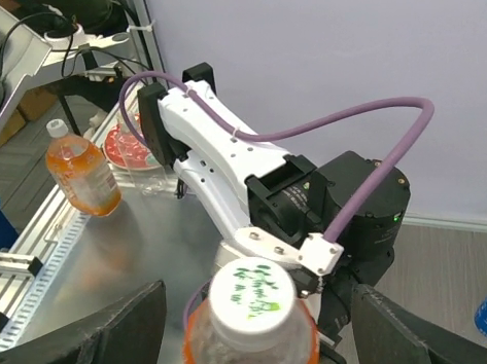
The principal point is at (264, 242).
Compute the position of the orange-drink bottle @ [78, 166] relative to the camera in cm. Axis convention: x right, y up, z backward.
(-33.4, 13.7, -72.3)
